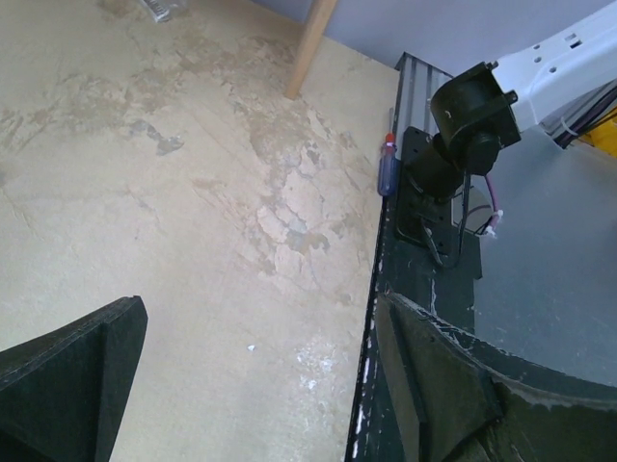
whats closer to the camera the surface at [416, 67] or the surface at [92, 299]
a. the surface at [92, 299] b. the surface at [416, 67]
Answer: a
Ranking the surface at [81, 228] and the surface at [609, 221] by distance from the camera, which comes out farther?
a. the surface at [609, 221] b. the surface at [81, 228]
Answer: a
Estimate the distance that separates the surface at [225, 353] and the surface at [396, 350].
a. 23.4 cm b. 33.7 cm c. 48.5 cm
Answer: a
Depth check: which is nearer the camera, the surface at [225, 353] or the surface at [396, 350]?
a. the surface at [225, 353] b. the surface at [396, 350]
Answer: b
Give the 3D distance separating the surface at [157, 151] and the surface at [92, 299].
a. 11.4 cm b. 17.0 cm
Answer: b
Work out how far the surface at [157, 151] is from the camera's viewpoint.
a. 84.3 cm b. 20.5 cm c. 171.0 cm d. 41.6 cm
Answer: d
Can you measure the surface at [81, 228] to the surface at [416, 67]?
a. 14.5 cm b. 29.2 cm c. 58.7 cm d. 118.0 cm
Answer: c
